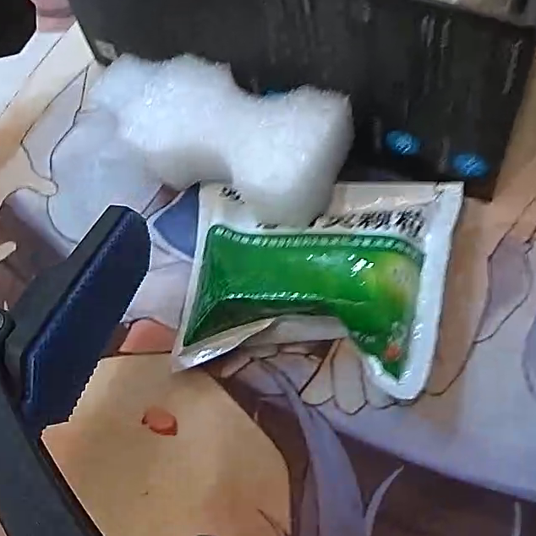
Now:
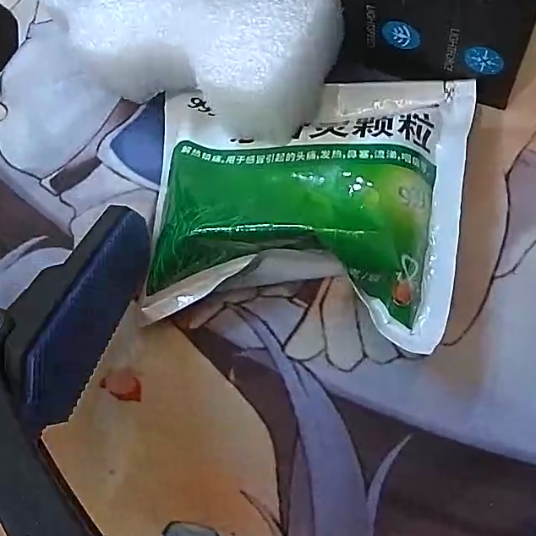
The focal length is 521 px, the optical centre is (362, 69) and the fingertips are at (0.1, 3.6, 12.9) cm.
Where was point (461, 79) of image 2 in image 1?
[450, 181]
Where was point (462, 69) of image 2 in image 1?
[452, 172]
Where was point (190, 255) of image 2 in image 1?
[220, 316]
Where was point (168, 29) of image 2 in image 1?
[205, 131]
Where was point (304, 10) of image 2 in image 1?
[321, 124]
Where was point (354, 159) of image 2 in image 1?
[358, 246]
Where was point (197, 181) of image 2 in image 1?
[227, 257]
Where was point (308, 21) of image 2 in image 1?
[323, 134]
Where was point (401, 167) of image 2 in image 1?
[395, 254]
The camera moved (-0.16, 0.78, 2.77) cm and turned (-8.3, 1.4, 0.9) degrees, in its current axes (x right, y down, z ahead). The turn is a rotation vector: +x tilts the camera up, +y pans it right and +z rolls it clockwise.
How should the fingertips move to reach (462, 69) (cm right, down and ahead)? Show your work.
Same point in image 1: (452, 172)
Lens distortion: small
Without the rotation = (452, 172) rotated by (8.3, -1.4, -0.9) degrees = (438, 94)
Disparity in y = 94 - 69 = 25 px
Pixels from centre = 94 - 69 = 25 px
Depth = (focal length * move down - pixels from centre * move ahead) / disparity = (521 * 0.78 - 25 * 2.77) / 25 = (406.38 - 69.25) / 25 = 337.13 / 25 = 13.5 cm
Right of the camera = (x - centre x) * depth / focal length = (462 - 362) * 13.5 / 521 = 2.6 cm
Down from the camera = (y - centre y) * depth / focal length = (69 - 69) * 13.5 / 521 = 0.0 cm
Offset = (right, down, depth) - fingertips = (2.6, 0.0, 13.5) - (0.1, 3.6, 12.9) = (2.5, -3.6, 0.6) cm
Between the fingers? no
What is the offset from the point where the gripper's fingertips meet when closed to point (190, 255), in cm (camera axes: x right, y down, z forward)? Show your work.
Same point in image 1: (220, 316)
Lens distortion: noticeable, but triangulation still works here
Without the rotation = (220, 316) rotated by (8.3, -1.4, -0.9) degrees = (218, 232)
Disparity in x = 218 - 190 = 28 px
Pixels from centre = 218 - 362 = -144 px
Depth = (focal length * move right - pixels from centre * move ahead) / disparity = (521 * (-0.16) - (-144) * 2.77) / 28 = (-83.36 - (-398.88)) / 28 = 315.52 / 28 = 11.3 cm
Right of the camera ≈ -4.1 cm
Down from the camera ≈ 4.4 cm
Offset = (right, down, depth) - fingertips = (-4.1, 4.4, 11.3) - (0.1, 3.6, 12.9) = (-4.2, 0.8, -1.6) cm
Between the fingers? maybe
